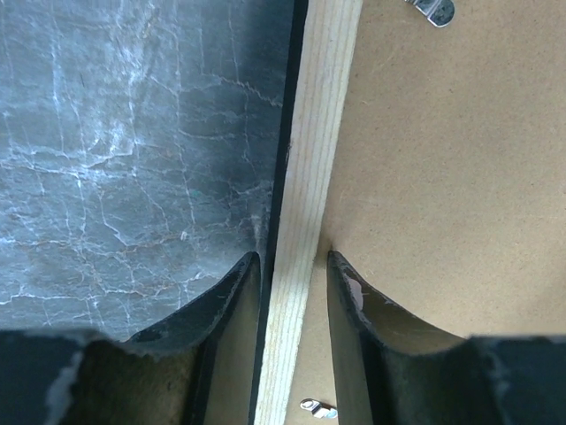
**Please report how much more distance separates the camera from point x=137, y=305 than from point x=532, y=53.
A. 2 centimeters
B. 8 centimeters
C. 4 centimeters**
C

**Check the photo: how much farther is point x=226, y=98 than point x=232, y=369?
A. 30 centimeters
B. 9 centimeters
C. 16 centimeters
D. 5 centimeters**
D

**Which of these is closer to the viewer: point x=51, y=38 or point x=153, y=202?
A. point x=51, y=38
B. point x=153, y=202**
A

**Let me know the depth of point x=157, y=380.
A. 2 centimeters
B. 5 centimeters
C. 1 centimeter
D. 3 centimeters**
B

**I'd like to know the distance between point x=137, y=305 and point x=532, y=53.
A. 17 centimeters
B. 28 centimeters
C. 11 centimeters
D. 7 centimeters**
A

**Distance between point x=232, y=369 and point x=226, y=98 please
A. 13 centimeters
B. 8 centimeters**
B

